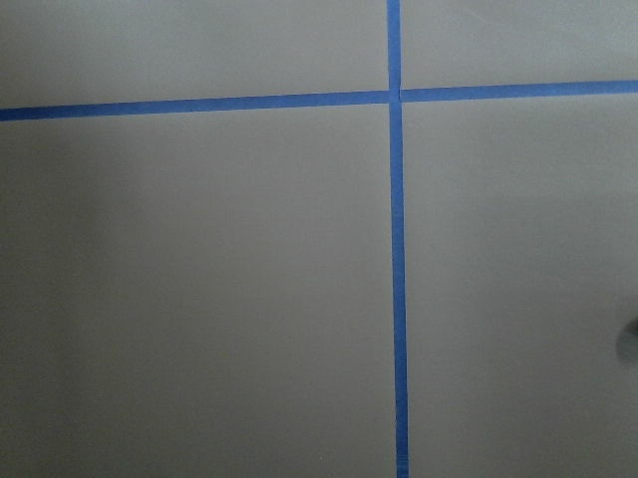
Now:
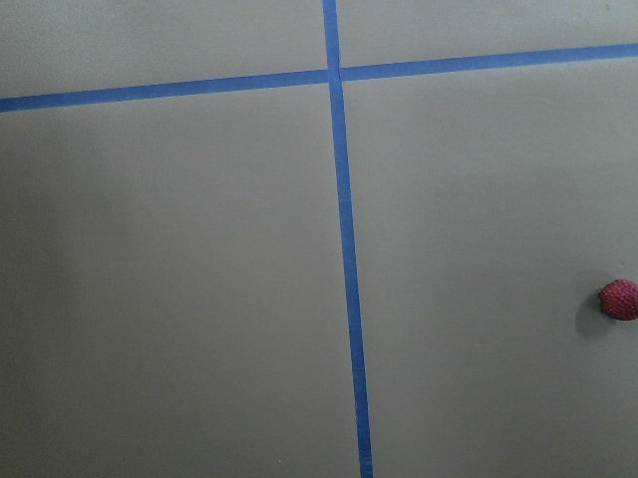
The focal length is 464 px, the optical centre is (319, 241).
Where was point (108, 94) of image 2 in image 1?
[181, 104]
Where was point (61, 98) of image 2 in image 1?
[138, 106]
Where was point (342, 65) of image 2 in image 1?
[403, 87]
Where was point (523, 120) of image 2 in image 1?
[576, 148]
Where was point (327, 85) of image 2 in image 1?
[387, 105]
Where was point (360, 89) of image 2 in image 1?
[418, 110]
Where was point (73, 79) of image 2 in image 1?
[150, 89]
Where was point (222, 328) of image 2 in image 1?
[274, 329]
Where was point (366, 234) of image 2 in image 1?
[416, 249]
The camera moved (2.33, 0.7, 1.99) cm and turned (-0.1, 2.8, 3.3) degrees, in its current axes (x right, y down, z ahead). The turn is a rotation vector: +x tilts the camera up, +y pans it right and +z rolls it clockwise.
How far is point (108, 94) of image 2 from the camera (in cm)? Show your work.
Match in image 1: (181, 104)
Lens distortion: small
Without the rotation = (181, 104) rotated by (0.1, -2.8, -3.3) degrees = (148, 110)
Disparity in x = 148 - 108 = 40 px
Pixels from centre = 148 - 319 = -171 px
Depth = (focal length * move right - pixels from centre * move ahead) / disparity = (464 * 2.33 - (-171) * 1.99) / 40 = (1081.12 - (-340.29)) / 40 = 1421.41 / 40 = 35.5 cm
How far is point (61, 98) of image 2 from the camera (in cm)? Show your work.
Match in image 1: (138, 106)
Lens distortion: small
Without the rotation = (138, 106) rotated by (0.1, -2.8, -3.3) degrees = (104, 114)
Disparity in x = 104 - 61 = 43 px
Pixels from centre = 104 - 319 = -215 px
Depth = (focal length * move right - pixels from centre * move ahead) / disparity = (464 * 2.33 - (-215) * 1.99) / 43 = (1081.12 - (-427.85)) / 43 = 1508.97 / 43 = 35.1 cm
